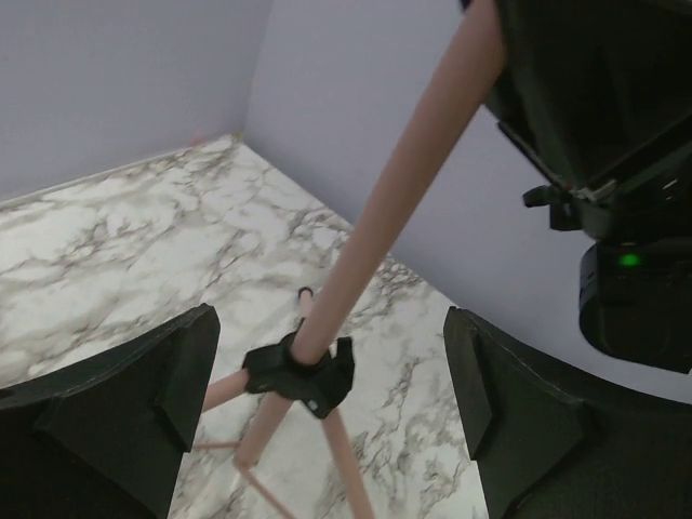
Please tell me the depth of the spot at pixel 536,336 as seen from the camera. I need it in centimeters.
68.2 cm
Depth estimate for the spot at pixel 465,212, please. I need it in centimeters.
65.5 cm
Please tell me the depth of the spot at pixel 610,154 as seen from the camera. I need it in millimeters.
145 mm
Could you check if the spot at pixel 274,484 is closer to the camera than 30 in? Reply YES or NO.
YES
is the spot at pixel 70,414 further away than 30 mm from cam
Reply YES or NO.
YES
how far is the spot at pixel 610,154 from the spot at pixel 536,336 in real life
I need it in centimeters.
59.8 cm
